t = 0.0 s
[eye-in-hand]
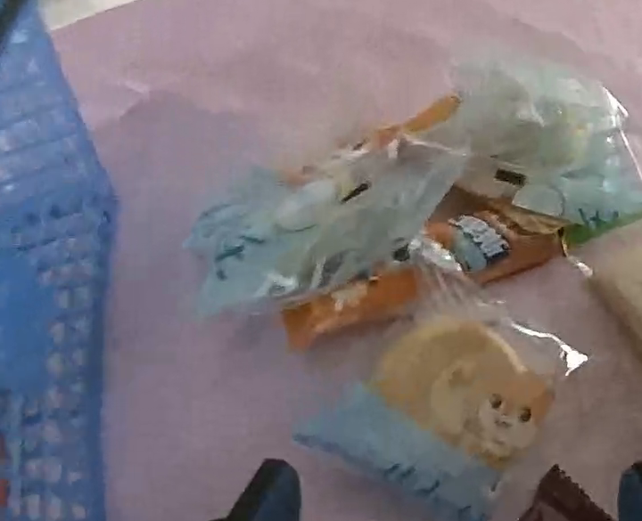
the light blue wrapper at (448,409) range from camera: 14 cm
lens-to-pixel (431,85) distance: 24 cm
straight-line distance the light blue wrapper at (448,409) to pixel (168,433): 9 cm
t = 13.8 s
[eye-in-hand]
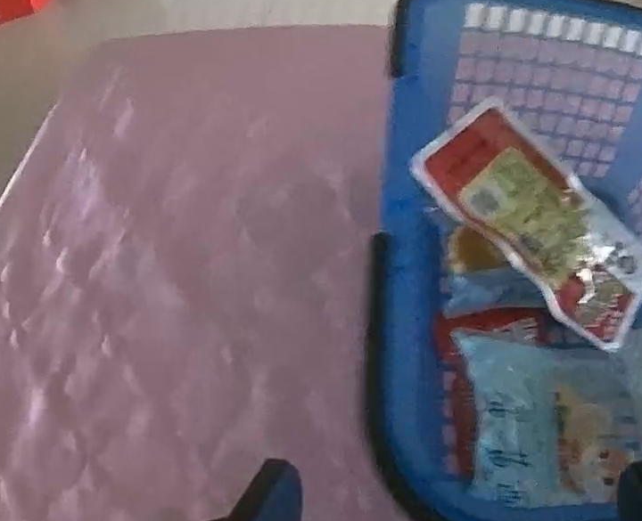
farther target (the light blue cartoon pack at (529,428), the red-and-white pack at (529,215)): the red-and-white pack
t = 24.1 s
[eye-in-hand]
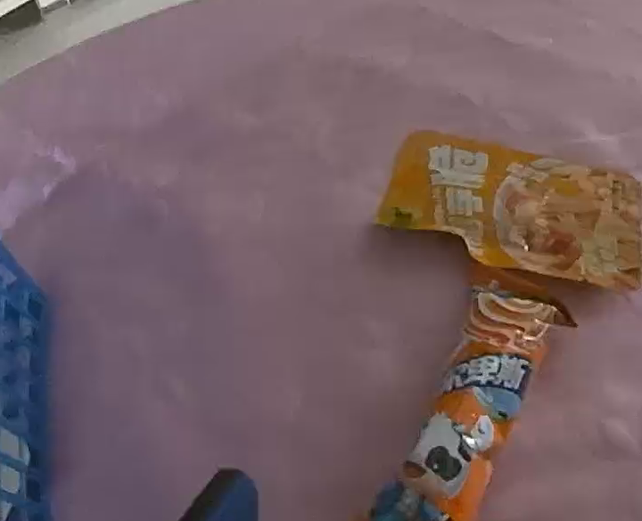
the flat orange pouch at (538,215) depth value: 18 cm
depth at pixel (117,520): 15 cm
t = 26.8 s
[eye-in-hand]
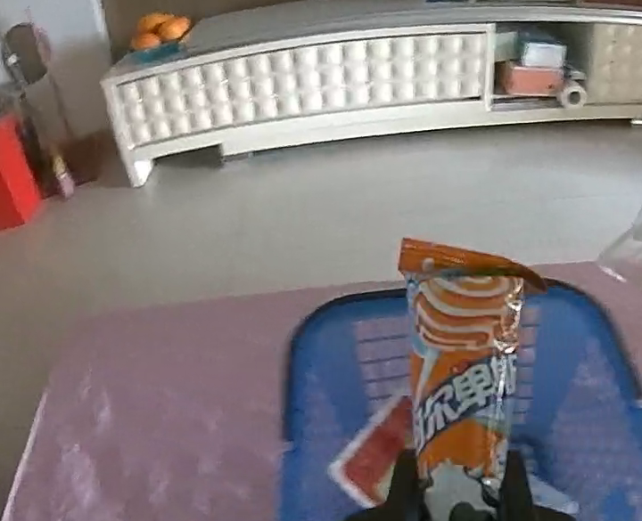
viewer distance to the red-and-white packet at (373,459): 30 cm
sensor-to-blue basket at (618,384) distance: 24 cm
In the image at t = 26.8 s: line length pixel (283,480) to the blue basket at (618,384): 17 cm
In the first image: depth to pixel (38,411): 19 cm
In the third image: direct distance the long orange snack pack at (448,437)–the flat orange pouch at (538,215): 9 cm
